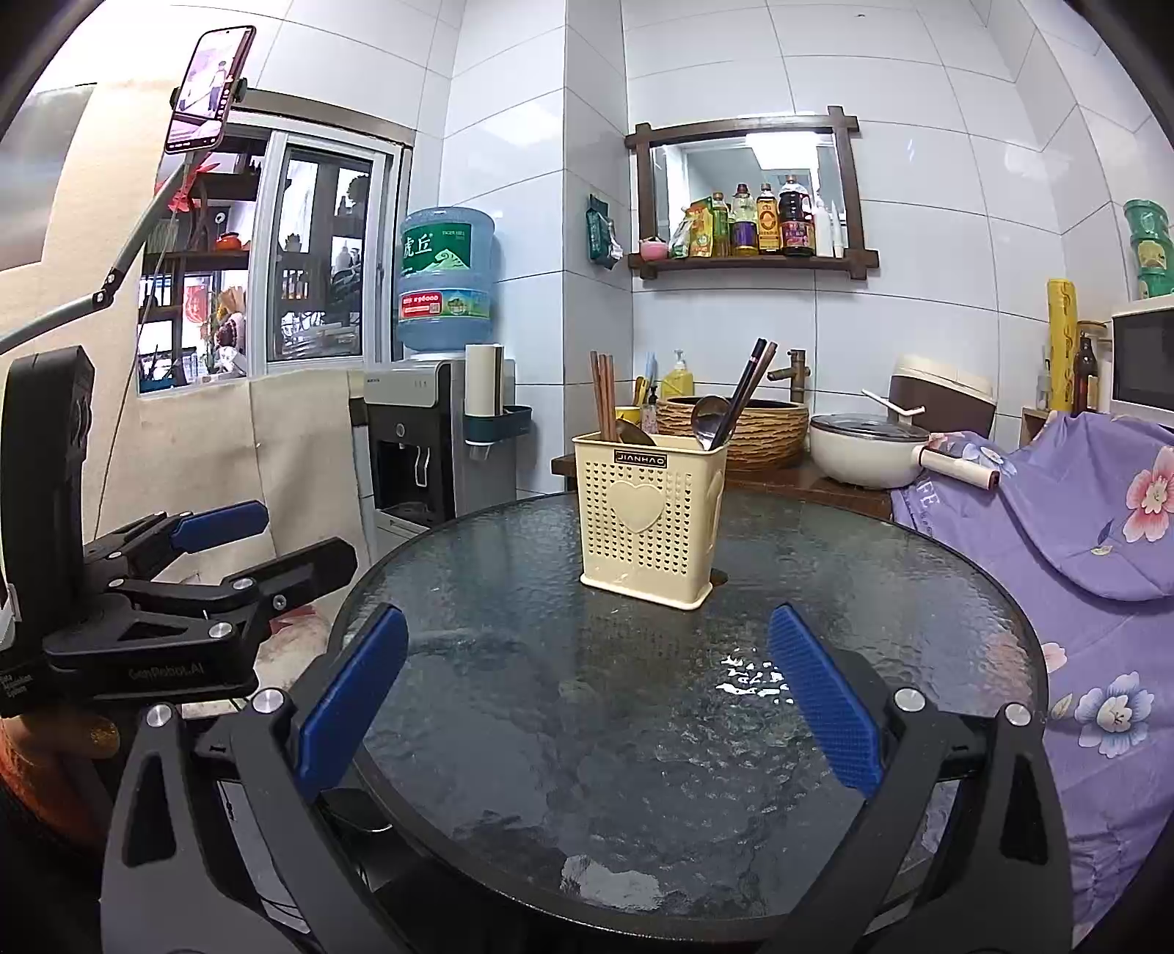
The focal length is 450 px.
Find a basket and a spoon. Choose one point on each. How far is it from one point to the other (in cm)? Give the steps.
Basket: pixel (650, 505), depth ≈ 41.3 cm
Spoon: pixel (711, 409), depth ≈ 41.9 cm
Gap in the image plane ≈ 10.9 cm
Depth gap = 41.9 - 41.3 = 0.6 cm
Distance = √(gap in the image plane² + depth gap²) = √(10.9² + 0.6²) = 10.9 cm
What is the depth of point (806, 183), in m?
1.042
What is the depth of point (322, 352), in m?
1.089
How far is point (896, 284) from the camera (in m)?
0.982
